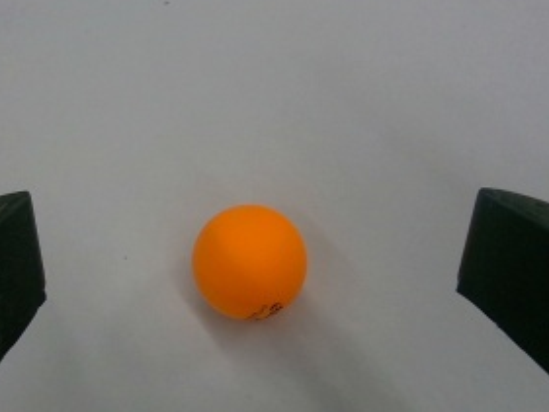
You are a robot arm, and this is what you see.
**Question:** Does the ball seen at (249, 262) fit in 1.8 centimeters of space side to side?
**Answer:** No.

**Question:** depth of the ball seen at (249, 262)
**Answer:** Approximately 0.134 meters.

